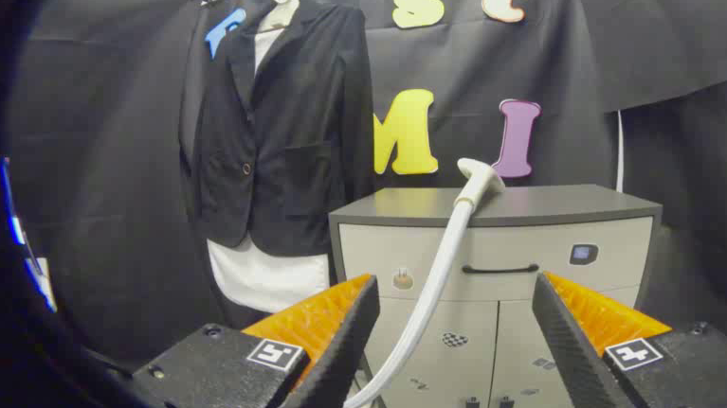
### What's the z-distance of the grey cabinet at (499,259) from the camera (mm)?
~432mm

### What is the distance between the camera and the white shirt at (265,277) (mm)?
~721mm

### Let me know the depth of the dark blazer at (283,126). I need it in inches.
~25.8in

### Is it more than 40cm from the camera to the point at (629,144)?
yes

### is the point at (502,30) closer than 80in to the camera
yes

